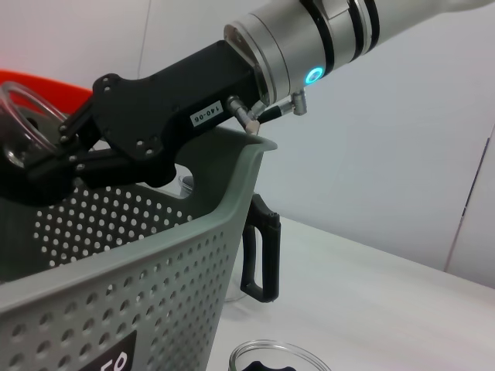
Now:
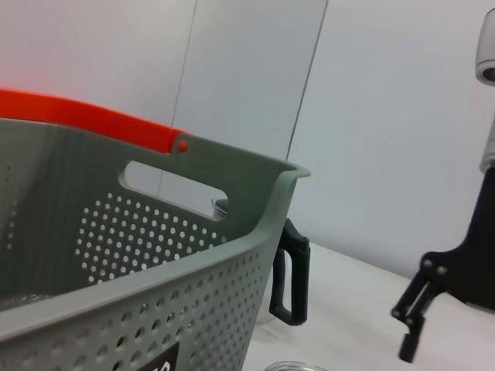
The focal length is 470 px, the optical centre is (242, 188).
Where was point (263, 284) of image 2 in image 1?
[230, 263]
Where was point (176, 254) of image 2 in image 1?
[140, 235]
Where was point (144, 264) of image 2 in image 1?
[107, 246]
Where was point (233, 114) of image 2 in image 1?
hidden
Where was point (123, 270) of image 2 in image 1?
[85, 252]
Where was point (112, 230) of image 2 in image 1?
[71, 212]
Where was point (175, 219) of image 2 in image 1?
[138, 198]
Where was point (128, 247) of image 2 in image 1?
[89, 229]
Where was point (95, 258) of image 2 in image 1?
[55, 242]
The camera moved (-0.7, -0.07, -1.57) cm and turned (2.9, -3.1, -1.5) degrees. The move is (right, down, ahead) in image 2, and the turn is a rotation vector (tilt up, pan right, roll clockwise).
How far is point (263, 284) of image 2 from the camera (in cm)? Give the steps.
In image 1: (230, 263)
Lens distortion: small
With the camera's turn undone = (230, 263) rotated by (-2.9, 3.1, 1.5) degrees = (253, 288)
Shift in x = 253 - 263 = -10 px
Pixels from centre = 253 - 242 = 11 px
Depth = (focal length × move right - pixels from centre × move ahead) / shift = (470 × (-0.7) - 11 × (-1.57)) / (-10) = (-329 - (-17.27)) / (-10) = -311.73 / (-10) = 31.2 cm
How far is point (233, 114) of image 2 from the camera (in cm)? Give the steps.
In image 1: hidden, so can't triangulate
Estimated depth ≈ 74.2 cm
